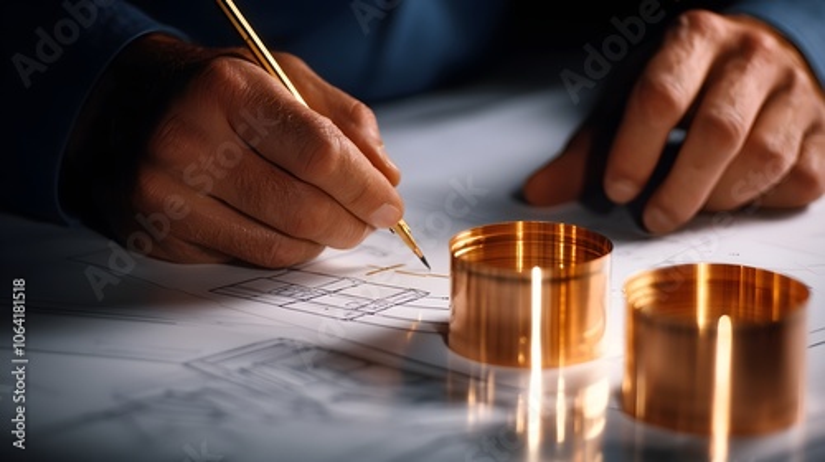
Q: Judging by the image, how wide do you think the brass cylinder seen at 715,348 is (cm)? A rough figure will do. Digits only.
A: 5
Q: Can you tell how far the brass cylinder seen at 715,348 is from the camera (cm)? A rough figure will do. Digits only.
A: 51
